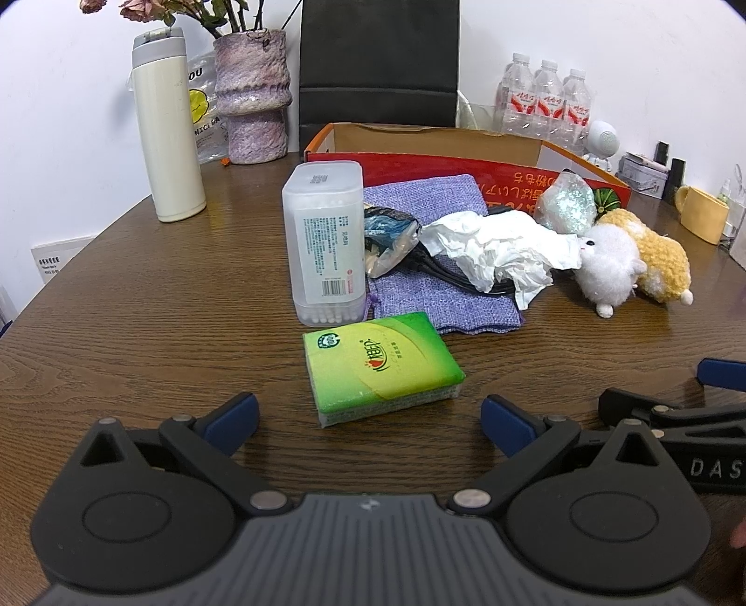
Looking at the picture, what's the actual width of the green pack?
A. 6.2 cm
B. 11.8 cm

A

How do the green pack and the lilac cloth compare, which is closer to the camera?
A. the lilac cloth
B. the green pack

B

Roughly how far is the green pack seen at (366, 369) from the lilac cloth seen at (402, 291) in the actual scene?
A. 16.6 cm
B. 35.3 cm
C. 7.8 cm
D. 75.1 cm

C

